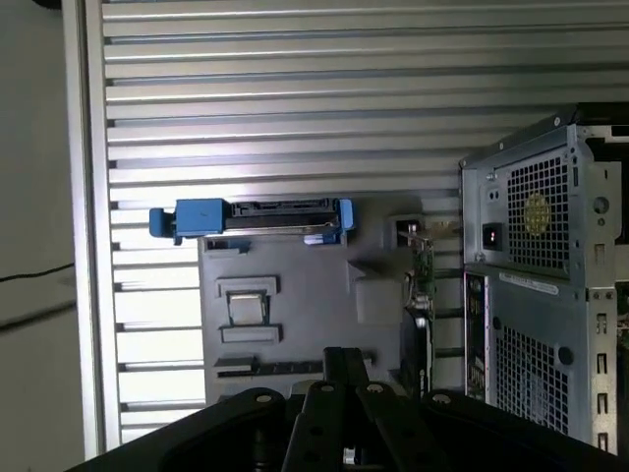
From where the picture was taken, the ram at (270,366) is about 36.8 cm away.
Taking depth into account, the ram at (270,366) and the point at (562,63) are 40.9 cm apart.
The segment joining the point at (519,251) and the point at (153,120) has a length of 34.9 cm.
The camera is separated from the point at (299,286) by 37.2 cm.
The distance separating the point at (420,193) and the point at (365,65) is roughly 13.5 cm.
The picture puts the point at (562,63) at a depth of 37.7 cm.
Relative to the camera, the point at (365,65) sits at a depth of 37.6 cm.
